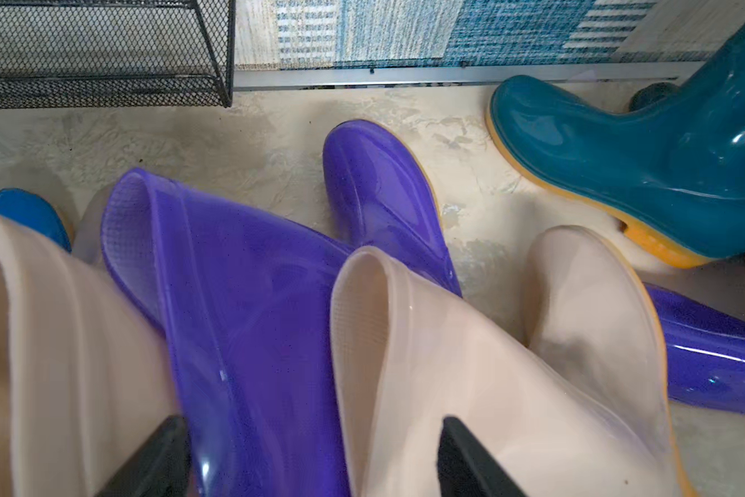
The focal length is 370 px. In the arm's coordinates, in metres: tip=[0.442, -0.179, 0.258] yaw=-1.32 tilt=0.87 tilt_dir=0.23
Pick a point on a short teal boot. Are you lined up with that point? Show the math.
Short teal boot: pixel (714, 168)
Going straight down, the gripper lands at: (311, 408)
Error right in the image ≈ 0.309 m
Error up in the image ≈ 0.157 m
Image right, in the arm's axes = (cos(yaw), sin(yaw)) = (cos(-1.32), sin(-1.32)) = (0.248, -0.969)
Image up, in the arm's axes = (-sin(yaw), cos(yaw)) = (0.969, 0.248)
Move = error right × image right + error up × image up = 0.309 × (0.248, -0.969) + 0.157 × (0.969, 0.248) = (0.229, -0.260) m
Target = tip + move = (0.442, -0.179) + (0.229, -0.260) = (0.671, -0.439) m
Length of the move = √(0.229² + (-0.260)²) = 0.346 m
Lined up (within 0.02 m)? 0.346 ≥ 0.02, so no
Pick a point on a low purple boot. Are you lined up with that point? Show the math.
Low purple boot: pixel (384, 205)
Going straight down, the gripper lands at: (311, 408)
Error right in the image ≈ 0.057 m
Error up in the image ≈ 0.138 m
Image right, in the arm's axes = (cos(yaw), sin(yaw)) = (cos(-1.32), sin(-1.32)) = (0.248, -0.969)
Image up, in the arm's axes = (-sin(yaw), cos(yaw)) = (0.969, 0.248)
Move = error right × image right + error up × image up = 0.057 × (0.248, -0.969) + 0.138 × (0.969, 0.248) = (0.148, -0.021) m
Target = tip + move = (0.442, -0.179) + (0.148, -0.021) = (0.590, -0.200) m
Length of the move = √(0.148² + (-0.021)²) = 0.149 m
Lined up (within 0.02 m)? 0.149 ≥ 0.02, so no
